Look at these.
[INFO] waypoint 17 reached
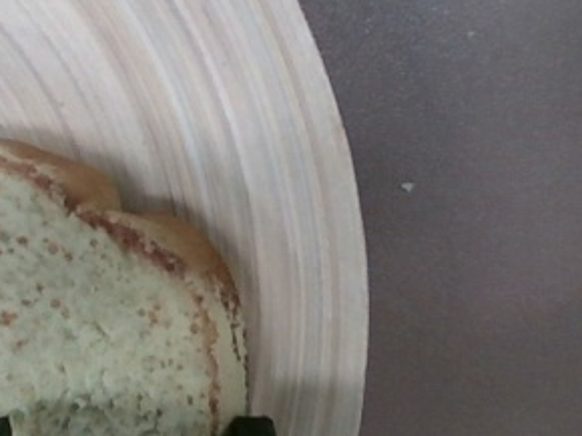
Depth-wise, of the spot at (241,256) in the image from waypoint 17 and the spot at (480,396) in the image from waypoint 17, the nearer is the spot at (241,256) in the image from waypoint 17.
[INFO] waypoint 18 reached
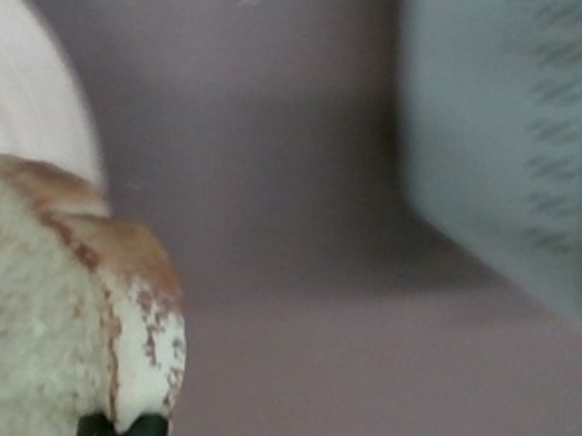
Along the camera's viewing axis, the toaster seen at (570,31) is 0.266m out.
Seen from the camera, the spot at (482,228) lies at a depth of 0.341m.
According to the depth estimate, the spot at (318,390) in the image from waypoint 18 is 0.442m from the camera.
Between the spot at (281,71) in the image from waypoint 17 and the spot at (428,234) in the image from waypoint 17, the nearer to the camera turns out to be the spot at (281,71) in the image from waypoint 17.
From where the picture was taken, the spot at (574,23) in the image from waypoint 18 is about 0.263m away.
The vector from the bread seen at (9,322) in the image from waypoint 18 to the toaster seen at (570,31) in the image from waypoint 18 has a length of 0.202m.
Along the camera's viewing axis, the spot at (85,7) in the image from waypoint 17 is 0.153m out.
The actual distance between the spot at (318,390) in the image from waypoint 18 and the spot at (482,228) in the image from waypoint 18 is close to 0.151m.
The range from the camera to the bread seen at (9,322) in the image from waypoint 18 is 0.158m.
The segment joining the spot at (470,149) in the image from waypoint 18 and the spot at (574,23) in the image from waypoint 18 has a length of 0.088m.
